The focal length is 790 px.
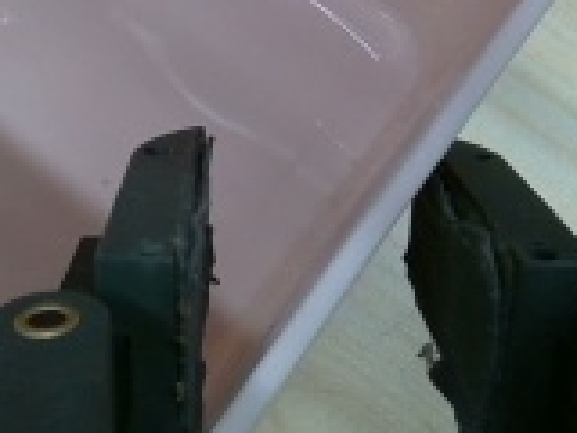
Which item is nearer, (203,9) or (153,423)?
(153,423)

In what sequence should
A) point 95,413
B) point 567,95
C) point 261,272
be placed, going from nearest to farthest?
point 95,413
point 261,272
point 567,95

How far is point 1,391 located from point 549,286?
0.05 meters

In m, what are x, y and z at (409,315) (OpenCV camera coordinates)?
(0.031, 0.025, 0.209)

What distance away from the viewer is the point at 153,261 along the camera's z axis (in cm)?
7.4

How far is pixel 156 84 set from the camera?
0.692 ft

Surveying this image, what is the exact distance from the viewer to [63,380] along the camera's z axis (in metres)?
0.06

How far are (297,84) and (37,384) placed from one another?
0.534 feet

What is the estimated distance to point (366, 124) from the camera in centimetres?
21.6

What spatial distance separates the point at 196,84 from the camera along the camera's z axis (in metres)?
0.21

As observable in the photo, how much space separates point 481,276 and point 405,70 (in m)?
0.15

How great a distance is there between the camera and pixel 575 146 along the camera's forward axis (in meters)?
0.23

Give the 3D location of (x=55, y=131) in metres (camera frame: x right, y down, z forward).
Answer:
(-0.062, -0.023, 0.204)

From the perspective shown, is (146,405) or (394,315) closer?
(146,405)

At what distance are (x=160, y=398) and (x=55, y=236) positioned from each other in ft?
0.42

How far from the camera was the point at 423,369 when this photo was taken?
207 millimetres

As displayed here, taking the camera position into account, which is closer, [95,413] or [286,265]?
[95,413]

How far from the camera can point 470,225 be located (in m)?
0.08

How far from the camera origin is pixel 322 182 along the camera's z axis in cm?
21.1

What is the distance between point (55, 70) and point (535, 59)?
0.14m

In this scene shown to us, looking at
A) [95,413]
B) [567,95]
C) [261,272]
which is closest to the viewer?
[95,413]

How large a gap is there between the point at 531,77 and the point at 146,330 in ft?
0.60

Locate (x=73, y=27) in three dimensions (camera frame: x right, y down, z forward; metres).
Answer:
(-0.060, -0.053, 0.212)
